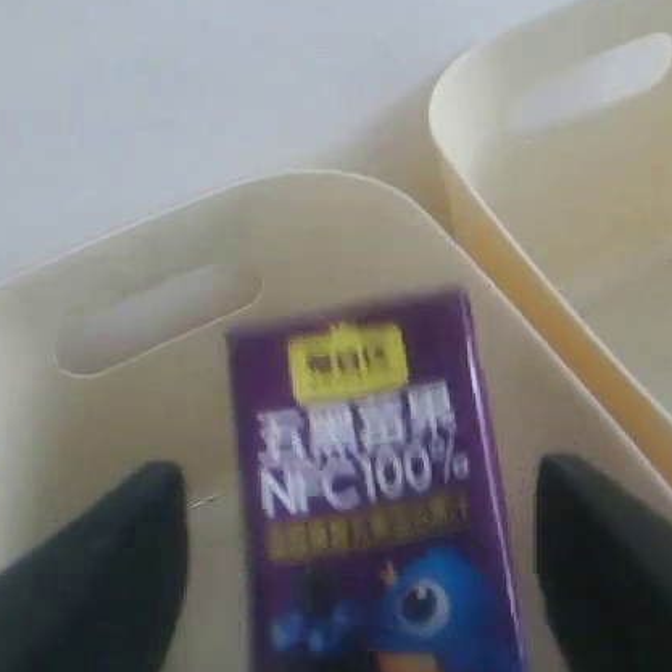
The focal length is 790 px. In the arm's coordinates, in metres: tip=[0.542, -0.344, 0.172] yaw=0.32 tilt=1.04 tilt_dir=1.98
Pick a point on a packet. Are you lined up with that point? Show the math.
Packet: pixel (344, 411)
Going straight down, the gripper lands at: (375, 543)
Error right in the image ≈ -0.004 m
Error up in the image ≈ 0.018 m
Image right, in the arm's axes = (cos(yaw), sin(yaw)) = (cos(0.32), sin(0.32)) = (0.949, 0.315)
Image up, in the arm's axes = (-sin(yaw), cos(yaw)) = (-0.315, 0.949)
Move = error right · image right + error up · image up = -0.004 · (0.949, 0.315) + 0.018 · (-0.315, 0.949) = (-0.009, 0.016) m
Target = tip + move = (0.542, -0.344) + (-0.009, 0.016) = (0.533, -0.328) m
Distance to move = √((-0.009)² + 0.016²) = 0.018 m
Lined up (within 0.02 m)? 0.018 < 0.02, so yes
